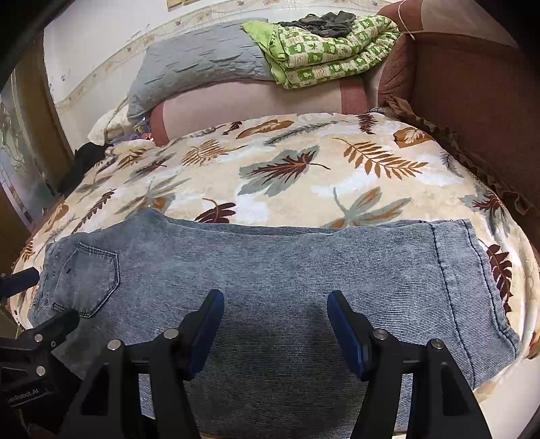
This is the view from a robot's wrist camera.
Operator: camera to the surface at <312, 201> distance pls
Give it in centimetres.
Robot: Maybe 25.5cm.
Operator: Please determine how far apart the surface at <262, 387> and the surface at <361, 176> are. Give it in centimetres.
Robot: It comes to 29.3cm.
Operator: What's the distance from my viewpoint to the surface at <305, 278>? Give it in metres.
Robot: About 0.164m from the camera.
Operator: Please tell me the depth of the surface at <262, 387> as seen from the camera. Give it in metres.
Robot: That's 0.113m.
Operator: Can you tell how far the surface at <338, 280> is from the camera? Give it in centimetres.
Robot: Maybe 15.8cm.
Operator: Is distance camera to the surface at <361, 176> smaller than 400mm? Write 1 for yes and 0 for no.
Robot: 1
